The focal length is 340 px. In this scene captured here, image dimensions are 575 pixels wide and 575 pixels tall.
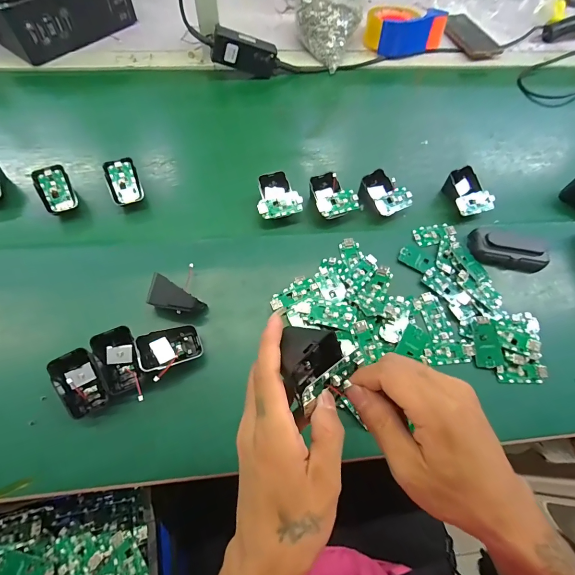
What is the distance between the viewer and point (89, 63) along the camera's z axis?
2.189ft

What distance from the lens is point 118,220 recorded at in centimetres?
52.2

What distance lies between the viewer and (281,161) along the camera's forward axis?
28.18 inches

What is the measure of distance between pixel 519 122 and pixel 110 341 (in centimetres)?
80.1

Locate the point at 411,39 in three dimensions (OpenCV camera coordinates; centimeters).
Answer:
(25.9, -51.8, 71.8)

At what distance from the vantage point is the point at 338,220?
0.531 meters

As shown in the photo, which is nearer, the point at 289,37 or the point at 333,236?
the point at 333,236

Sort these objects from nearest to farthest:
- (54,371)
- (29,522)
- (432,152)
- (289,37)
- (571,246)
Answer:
1. (54,371)
2. (29,522)
3. (571,246)
4. (432,152)
5. (289,37)

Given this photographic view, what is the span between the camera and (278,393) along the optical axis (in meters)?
0.207

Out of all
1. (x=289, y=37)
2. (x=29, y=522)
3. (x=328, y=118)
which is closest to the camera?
(x=29, y=522)

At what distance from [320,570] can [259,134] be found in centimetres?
72.3

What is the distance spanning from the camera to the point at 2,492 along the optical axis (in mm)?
351

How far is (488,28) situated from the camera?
0.799 meters

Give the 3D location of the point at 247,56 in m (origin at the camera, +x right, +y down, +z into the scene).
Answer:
(-0.072, -0.422, 0.629)

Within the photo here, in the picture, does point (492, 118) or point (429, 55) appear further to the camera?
point (429, 55)

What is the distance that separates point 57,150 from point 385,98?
582mm

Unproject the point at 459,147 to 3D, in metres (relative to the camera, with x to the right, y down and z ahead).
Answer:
(0.301, -0.246, 0.604)

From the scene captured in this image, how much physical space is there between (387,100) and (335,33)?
17.3cm

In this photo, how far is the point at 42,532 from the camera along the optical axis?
42.8cm

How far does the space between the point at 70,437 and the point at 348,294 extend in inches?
14.07

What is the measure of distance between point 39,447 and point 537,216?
744mm

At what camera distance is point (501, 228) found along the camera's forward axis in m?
0.527

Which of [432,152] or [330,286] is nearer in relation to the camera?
[330,286]
